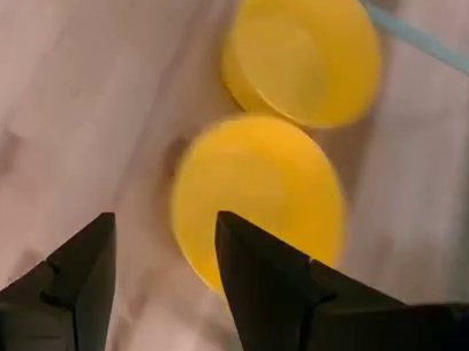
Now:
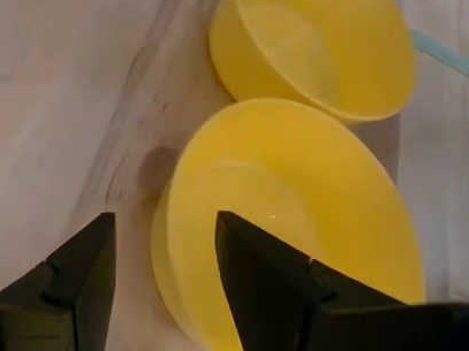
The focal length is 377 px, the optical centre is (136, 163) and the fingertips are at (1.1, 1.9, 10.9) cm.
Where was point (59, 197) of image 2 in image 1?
[110, 173]
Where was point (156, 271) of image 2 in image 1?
[171, 219]
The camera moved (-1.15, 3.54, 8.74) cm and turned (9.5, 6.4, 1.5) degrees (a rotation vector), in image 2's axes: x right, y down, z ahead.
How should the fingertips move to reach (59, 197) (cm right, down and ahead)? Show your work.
Same point in image 1: (110, 173)
Lens distortion: small
Without the rotation = (110, 173) rotated by (-9.5, -6.4, -1.5) degrees = (67, 238)
Parallax in y = 238 - 197 = 41 px
Pixels from centre = 238 - 163 = 75 px
Depth = (focal length * move down - pixels from centre * move ahead) / parallax = (377 * 3.54 - 75 * 8.74) / 41 = (1334.58 - 655.5) / 41 = 679.08 / 41 = 16.6 cm
Right of the camera = (x - centre x) * depth / focal length = (59 - 136) * 16.6 / 377 = -3.4 cm
Down from the camera = (y - centre y) * depth / focal length = (197 - 163) * 16.6 / 377 = 1.5 cm
Offset = (right, down, depth) - fingertips = (-3.4, 1.5, 16.6) - (1.1, 1.9, 10.9) = (-4.5, -0.4, 5.7) cm
Between the fingers? no
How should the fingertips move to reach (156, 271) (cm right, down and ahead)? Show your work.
Same point in image 1: (171, 219)
Lens distortion: small
Without the rotation = (171, 219) rotated by (-9.5, -6.4, -1.5) degrees = (132, 284)
Parallax in x = 132 - 156 = -24 px
Pixels from centre = 132 - 136 = -4 px
Depth = (focal length * move right - pixels from centre * move ahead) / parallax = (377 * (-1.15) - (-4) * 8.74) / (-24) = (-433.55 - (-34.96)) / (-24) = -398.59 / (-24) = 16.6 cm
Right of the camera = (x - centre x) * depth / focal length = (156 - 136) * 16.6 / 377 = 0.9 cm
Down from the camera = (y - centre y) * depth / focal length = (271 - 163) * 16.6 / 377 = 4.8 cm
Offset = (right, down, depth) - fingertips = (0.9, 4.8, 16.6) - (1.1, 1.9, 10.9) = (-0.2, 2.9, 5.7) cm
Between the fingers? no
